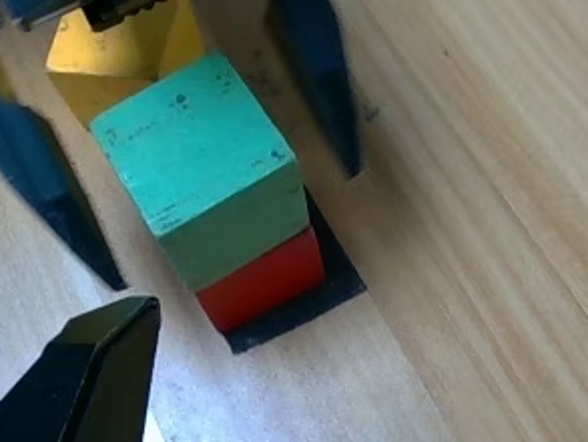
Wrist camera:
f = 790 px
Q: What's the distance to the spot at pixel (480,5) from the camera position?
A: 31.5 centimeters
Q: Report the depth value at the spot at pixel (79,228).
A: 21.4 centimeters
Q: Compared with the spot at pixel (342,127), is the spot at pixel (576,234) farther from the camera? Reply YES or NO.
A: YES
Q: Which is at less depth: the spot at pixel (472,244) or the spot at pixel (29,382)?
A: The spot at pixel (29,382)
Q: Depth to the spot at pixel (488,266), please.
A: 26.0 centimeters
